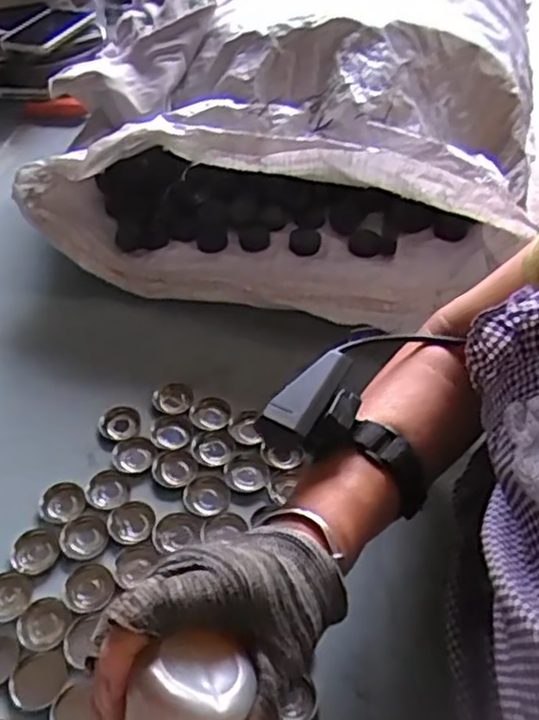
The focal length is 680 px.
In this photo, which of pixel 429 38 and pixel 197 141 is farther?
pixel 429 38

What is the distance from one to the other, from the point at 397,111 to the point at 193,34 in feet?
0.841

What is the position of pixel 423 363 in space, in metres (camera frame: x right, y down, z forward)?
(0.101, 0.002, 0.452)

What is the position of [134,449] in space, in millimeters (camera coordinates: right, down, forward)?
(-107, 71, 539)

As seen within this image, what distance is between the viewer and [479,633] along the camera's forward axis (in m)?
0.422

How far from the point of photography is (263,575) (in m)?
0.318

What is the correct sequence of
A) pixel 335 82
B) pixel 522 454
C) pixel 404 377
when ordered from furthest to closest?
pixel 335 82 > pixel 404 377 > pixel 522 454

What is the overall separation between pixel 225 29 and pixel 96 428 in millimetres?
466

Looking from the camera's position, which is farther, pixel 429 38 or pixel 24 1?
pixel 24 1

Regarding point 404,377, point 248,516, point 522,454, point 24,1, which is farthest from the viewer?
point 24,1

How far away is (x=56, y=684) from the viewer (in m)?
0.421

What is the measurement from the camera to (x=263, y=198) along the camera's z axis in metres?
0.751

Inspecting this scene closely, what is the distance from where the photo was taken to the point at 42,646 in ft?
1.427

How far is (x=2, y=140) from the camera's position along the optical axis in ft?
2.902

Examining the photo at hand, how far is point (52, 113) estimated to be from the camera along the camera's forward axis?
3.056 feet

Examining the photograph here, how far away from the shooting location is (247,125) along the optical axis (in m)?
0.645

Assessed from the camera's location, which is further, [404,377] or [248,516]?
[248,516]

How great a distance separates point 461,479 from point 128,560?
0.787 feet

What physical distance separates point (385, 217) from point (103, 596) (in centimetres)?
48.0

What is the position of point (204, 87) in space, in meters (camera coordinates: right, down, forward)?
(-0.069, -0.291, 0.717)

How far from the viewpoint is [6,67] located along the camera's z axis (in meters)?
0.911

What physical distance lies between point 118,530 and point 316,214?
416 mm

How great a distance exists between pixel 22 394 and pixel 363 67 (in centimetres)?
44.3
